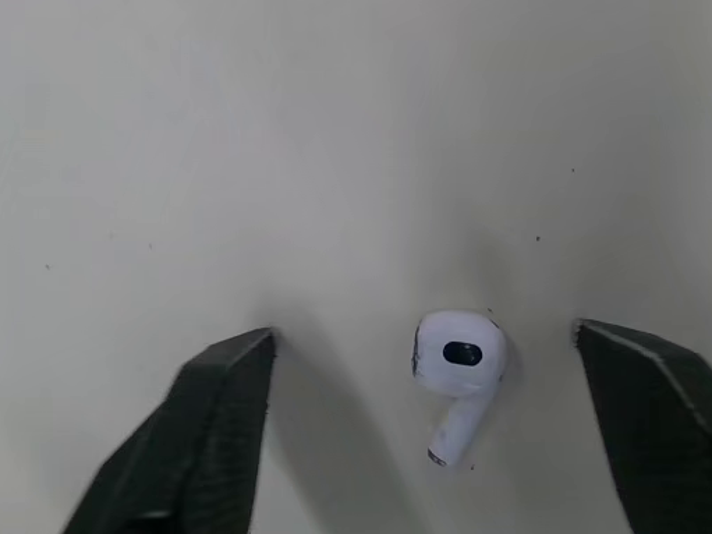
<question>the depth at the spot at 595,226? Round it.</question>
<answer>Roughly 4 in</answer>
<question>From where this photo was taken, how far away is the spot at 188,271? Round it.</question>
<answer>Roughly 4 in</answer>
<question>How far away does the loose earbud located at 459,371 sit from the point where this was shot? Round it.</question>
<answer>Roughly 4 in</answer>
